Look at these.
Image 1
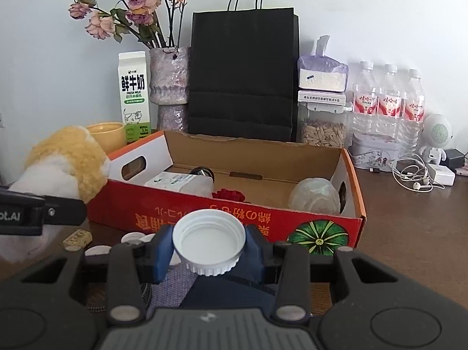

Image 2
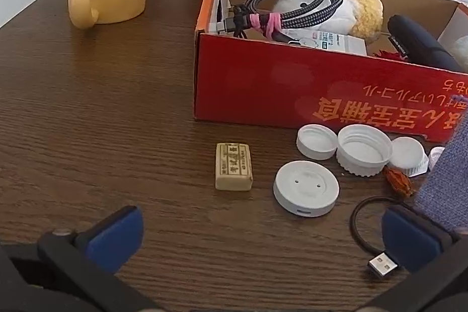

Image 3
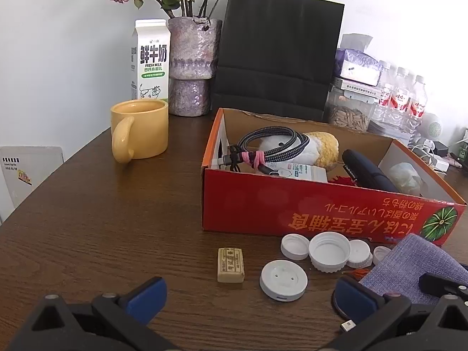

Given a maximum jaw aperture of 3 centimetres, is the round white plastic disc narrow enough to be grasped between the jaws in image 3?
no
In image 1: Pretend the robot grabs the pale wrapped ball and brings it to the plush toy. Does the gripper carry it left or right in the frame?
left
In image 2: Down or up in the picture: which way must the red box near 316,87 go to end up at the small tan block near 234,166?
down
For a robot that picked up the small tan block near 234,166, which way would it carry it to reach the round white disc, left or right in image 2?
right
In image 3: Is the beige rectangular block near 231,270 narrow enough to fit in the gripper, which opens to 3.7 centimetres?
yes
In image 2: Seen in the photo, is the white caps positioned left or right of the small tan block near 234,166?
right
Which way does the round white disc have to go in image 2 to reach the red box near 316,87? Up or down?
up
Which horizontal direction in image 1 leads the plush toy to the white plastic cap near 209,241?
right
